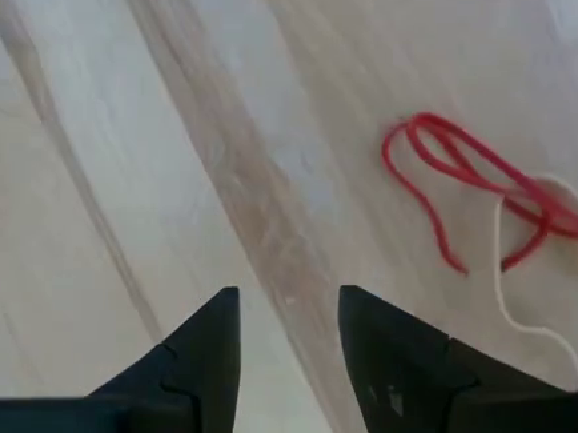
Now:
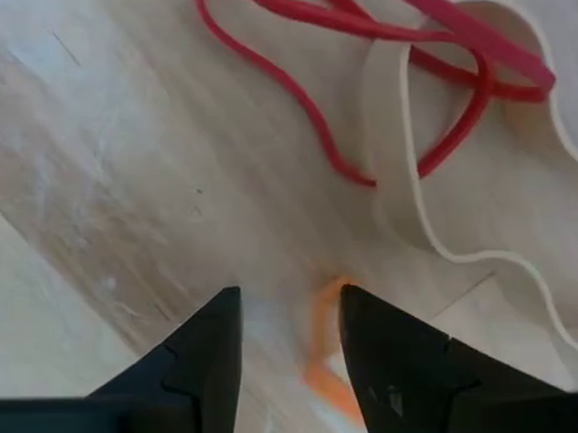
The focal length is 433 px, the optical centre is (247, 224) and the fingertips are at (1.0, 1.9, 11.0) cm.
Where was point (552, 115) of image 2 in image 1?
out of view
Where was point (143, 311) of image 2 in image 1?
[306, 323]
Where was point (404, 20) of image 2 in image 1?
[500, 181]
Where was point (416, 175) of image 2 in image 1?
[498, 269]
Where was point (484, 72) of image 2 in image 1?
[546, 217]
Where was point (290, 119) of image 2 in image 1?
[422, 223]
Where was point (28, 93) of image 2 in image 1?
[276, 183]
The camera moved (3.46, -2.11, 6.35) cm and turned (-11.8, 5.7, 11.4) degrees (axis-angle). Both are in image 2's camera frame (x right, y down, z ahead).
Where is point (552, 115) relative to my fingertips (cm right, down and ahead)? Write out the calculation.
Match in image 1: out of view, so can't triangulate
Depth ≈ 9.4 cm
Right of the camera = (x − centre x) × depth / focal length = (552 − 247) × 9.4 / 433 = 6.6 cm
Down from the camera = (y − centre y) × depth / focal length = (115 − 224) × 9.4 / 433 = -2.4 cm
Offset = (right, down, depth) − fingertips = (6.6, -2.4, 9.4) − (1.0, 1.9, 11.0) = (5.6, -4.3, -1.6) cm
Would closing now pinch that exact spot? no
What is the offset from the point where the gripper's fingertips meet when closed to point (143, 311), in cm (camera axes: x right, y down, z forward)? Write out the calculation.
Match in image 1: (306, 323)
Lens distortion: small
Corrected for the turn = (306, 323) rotated by (11.8, -5.7, -11.4) degrees = (271, 223)
Shift in x = 271 − 143 = 128 px
Pixels from centre = 271 − 247 = 24 px
Depth = (focal length × move right − pixels from centre × move ahead) / shift = (433 × 3.46 − 24 × 6.35) / 128 = (1498.18 − 152.4) / 128 = 1345.78 / 128 = 10.5 cm
Right of the camera = (x − centre x) × depth / focal length = (143 − 247) × 10.5 / 433 = -2.5 cm
Down from the camera = (y − centre y) × depth / focal length = (311 − 224) × 10.5 / 433 = 2.1 cm
Offset = (right, down, depth) − fingertips = (-2.5, 2.1, 10.5) − (1.0, 1.9, 11.0) = (-3.5, 0.2, -0.5) cm
Would closing now pinch that exact spot? maybe
